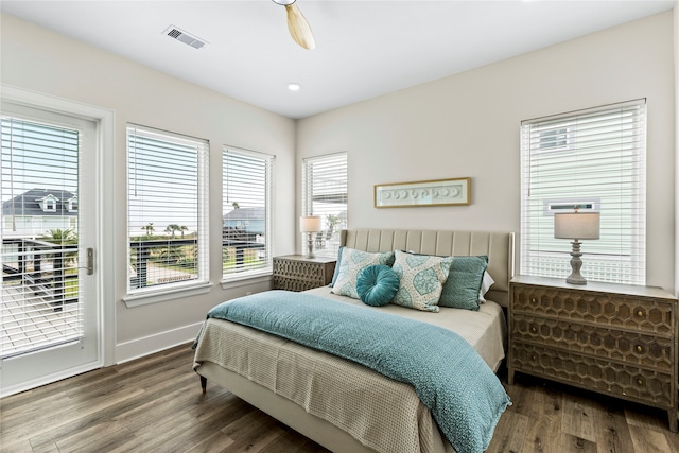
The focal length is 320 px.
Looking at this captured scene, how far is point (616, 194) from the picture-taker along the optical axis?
8.16ft

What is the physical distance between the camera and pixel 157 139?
10.4 feet

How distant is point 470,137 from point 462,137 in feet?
0.27

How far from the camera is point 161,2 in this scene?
2.15 meters

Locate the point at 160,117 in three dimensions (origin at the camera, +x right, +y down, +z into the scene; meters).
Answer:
(-1.75, -1.07, 3.14)

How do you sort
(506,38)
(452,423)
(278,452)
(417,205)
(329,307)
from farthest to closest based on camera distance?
(417,205)
(506,38)
(329,307)
(278,452)
(452,423)

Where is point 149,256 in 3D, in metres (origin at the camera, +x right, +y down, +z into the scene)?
(-1.85, 0.29, 3.13)

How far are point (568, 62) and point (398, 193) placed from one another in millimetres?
1826

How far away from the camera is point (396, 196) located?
3.59m

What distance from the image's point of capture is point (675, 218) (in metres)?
2.23

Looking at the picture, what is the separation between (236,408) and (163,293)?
154 centimetres

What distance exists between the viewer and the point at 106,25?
2.41 meters

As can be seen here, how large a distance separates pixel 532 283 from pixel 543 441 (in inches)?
40.0

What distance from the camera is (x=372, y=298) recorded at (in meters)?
2.57

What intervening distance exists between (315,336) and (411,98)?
9.12ft

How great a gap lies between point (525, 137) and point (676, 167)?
3.29 feet

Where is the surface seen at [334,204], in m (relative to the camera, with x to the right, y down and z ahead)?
(-0.06, -0.29, 4.21)

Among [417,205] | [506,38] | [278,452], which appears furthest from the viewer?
[417,205]

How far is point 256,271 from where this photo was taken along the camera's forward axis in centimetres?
414

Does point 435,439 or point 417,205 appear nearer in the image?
point 435,439

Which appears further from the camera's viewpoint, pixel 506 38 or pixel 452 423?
pixel 506 38

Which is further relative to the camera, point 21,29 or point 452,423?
point 21,29

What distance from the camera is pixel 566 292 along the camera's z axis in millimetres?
2275
